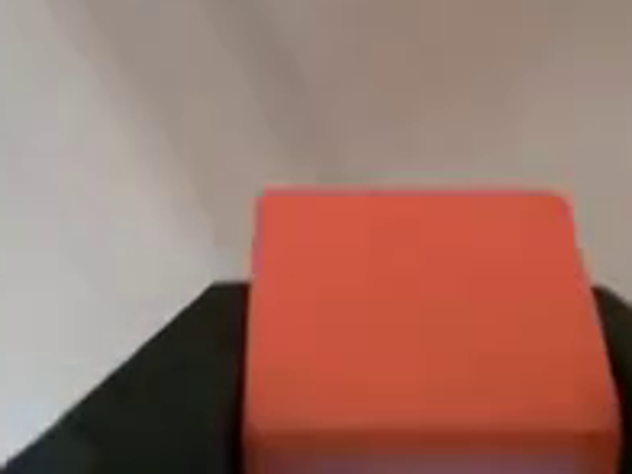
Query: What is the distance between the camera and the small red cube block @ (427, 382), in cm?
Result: Its depth is about 8.5 centimetres.
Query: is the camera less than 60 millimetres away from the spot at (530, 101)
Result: no
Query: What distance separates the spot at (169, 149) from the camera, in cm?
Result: Looks like 15.2 centimetres.
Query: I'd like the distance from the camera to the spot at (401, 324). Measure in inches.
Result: Around 3.5 inches.
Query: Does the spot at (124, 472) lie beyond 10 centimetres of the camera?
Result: no
